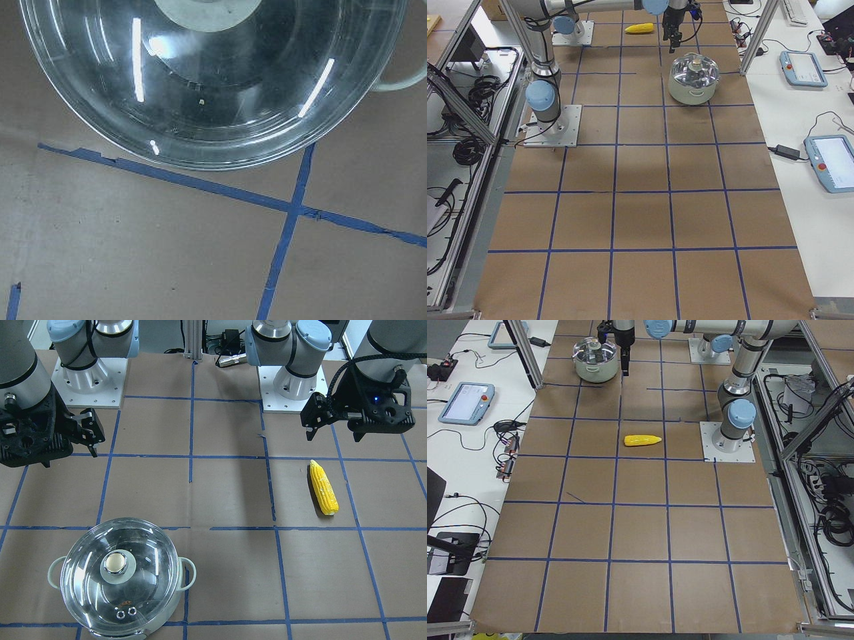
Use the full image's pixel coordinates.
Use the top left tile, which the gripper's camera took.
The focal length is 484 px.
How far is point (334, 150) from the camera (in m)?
0.446
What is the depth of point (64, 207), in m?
0.465
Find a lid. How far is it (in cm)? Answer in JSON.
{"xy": [208, 80], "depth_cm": 40.0}
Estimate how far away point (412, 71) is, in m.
0.427
